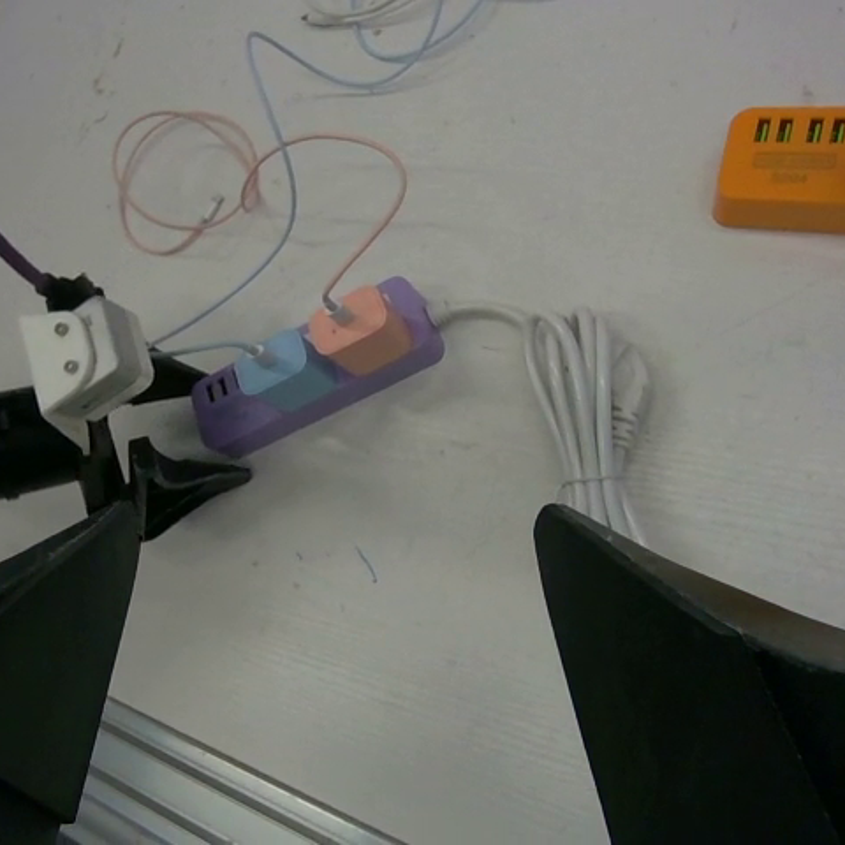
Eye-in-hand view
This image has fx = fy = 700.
If the orange power strip seen at (793, 162) is tapped gently on its right side as the camera sees it, so it shifts a bit, are the purple power strip seen at (236, 423) and the orange power strip seen at (793, 162) further apart or closer together afterwards?
Closer together
Suppose the purple power strip seen at (236, 423) is moved to where the orange power strip seen at (793, 162) now sits. Which way does it go in the image, right or left?
Right
Turn the image upside down: which of the orange power strip seen at (793, 162) or the purple power strip seen at (236, 423) would now appear higher?
The purple power strip
If the photo is rotated 90 degrees clockwise, which ends up farther left: the purple power strip seen at (236, 423) or the orange power strip seen at (793, 162)?
The purple power strip
